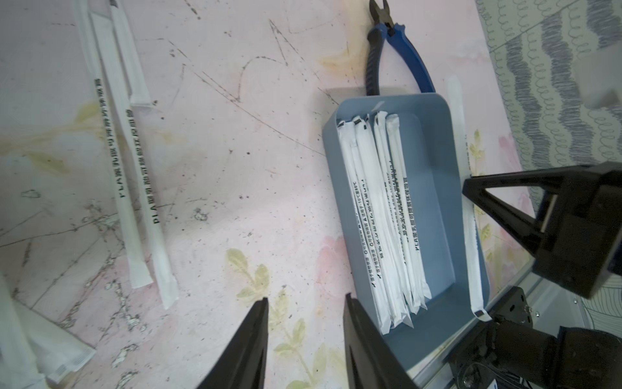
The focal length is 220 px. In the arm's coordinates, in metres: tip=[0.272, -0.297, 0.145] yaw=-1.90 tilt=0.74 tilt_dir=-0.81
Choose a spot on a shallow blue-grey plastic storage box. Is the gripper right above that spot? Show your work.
Shallow blue-grey plastic storage box: at (426, 131)
Where the gripper would land: (256, 268)
Offset right in the picture ≈ 0.235 m
Offset up in the picture ≈ 0.165 m
Picture right, in the arm's axes = (cos(yaw), sin(yaw)) = (cos(-1.90), sin(-1.90)) = (-0.323, -0.946)
Picture up, in the arm's axes = (-sin(yaw), cos(yaw)) = (0.946, -0.323)
Move = offset right × picture right + offset up × picture up = 0.235 × (-0.323, -0.946) + 0.165 × (0.946, -0.323) = (0.080, -0.276) m
New position = tip + move = (0.272, -0.297) + (0.080, -0.276) = (0.352, -0.573) m
Distance to move = √(0.080² + (-0.276)²) = 0.287 m
Lined up (within 0.02 m)? 0.287 ≥ 0.02, so no
